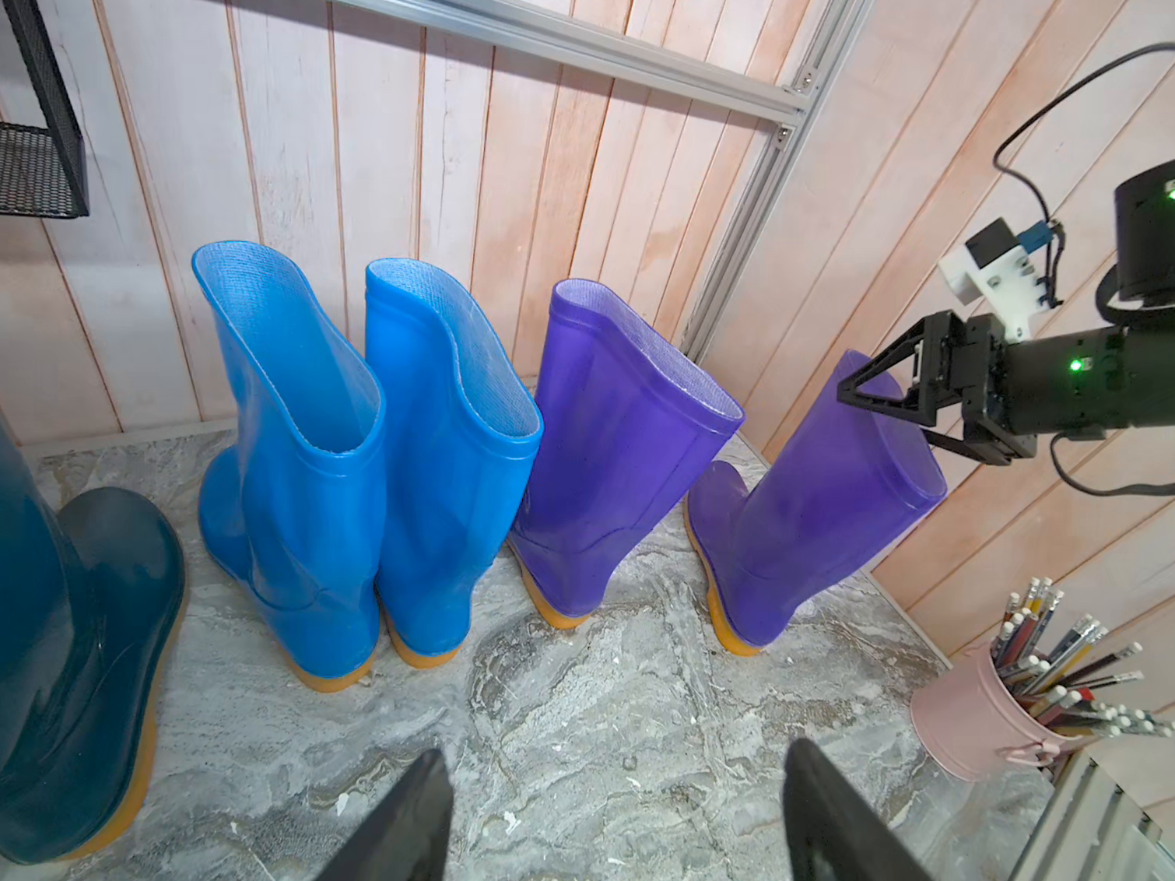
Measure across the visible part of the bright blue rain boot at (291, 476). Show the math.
Real size ≈ 26.8 cm
Edges: (286, 258), (297, 672)
Apparent size = √((297 - 286)² + (672 - 258)²) = 414 px
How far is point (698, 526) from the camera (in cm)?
60.9
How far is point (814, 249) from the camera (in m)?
0.74
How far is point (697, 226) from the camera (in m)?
0.77
